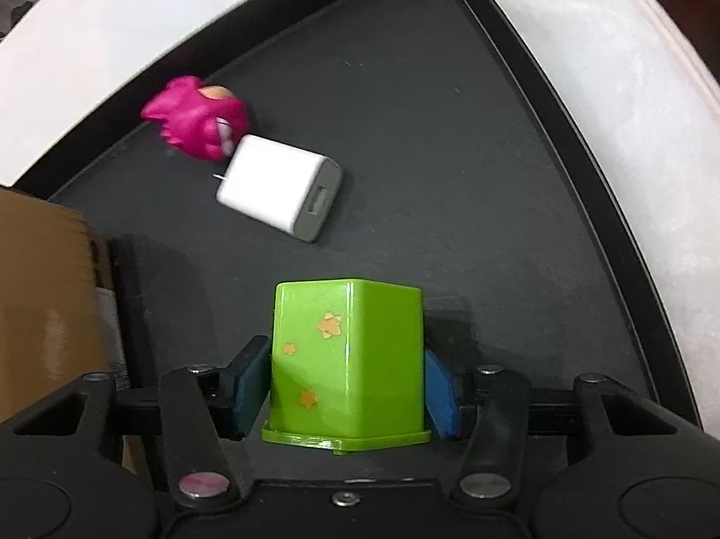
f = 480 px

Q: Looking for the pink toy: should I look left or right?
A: Left.
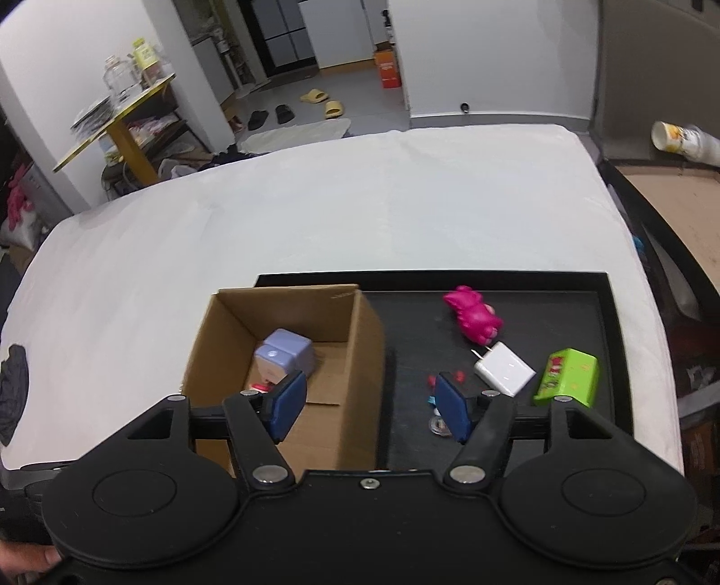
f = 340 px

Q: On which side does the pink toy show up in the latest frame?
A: Right.
